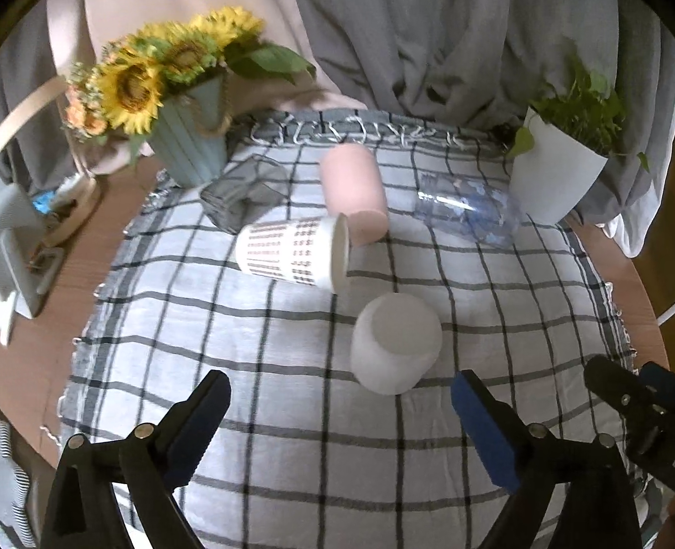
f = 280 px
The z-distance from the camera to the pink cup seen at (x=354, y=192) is 27 cm.
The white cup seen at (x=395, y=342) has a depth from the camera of 17 cm.
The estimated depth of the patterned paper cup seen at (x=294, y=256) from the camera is 23 cm.
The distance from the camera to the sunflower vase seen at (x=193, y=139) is 32 cm.
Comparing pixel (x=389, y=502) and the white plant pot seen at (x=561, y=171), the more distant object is the white plant pot seen at (x=561, y=171).
